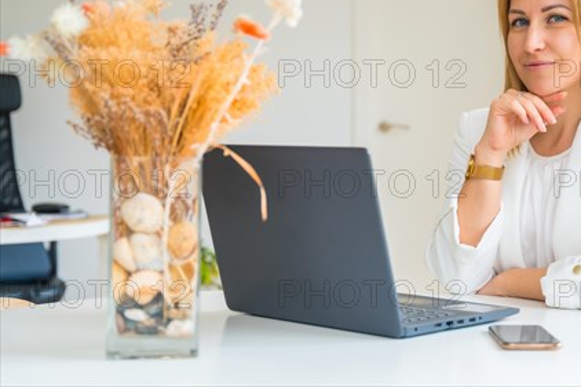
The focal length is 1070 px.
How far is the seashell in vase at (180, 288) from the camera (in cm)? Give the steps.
Edge pixels: (185, 260), (185, 310)
Physical size parallel to the image plane ≈ 5.3 cm
Apparent size = 310 - 260 = 50 px
Distance = focal length · physical size / apparent size = 1070 · 5.3 / 50 = 113.4 cm
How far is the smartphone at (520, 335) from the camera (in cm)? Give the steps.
Edge pixels: (491, 337), (557, 338)
Physical size parallel to the image plane ≈ 7.6 cm
Apparent size = √((557 - 491)² + (338 - 337)²) = 66 px
Distance = focal length · physical size / apparent size = 1070 · 7.6 / 66 = 123.2 cm
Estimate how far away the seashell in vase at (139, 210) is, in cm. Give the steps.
Edge pixels: (119, 213), (164, 213)
Physical size parallel to the image plane ≈ 4.8 cm
Apparent size = 164 - 119 = 45 px
Distance = focal length · physical size / apparent size = 1070 · 4.8 / 45 = 114.1 cm
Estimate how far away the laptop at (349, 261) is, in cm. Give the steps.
Edge pixels: (229, 309), (516, 309)
Physical size parallel to the image plane ≈ 36.2 cm
Apparent size = 516 - 229 = 287 px
Distance = focal length · physical size / apparent size = 1070 · 36.2 / 287 = 135.0 cm
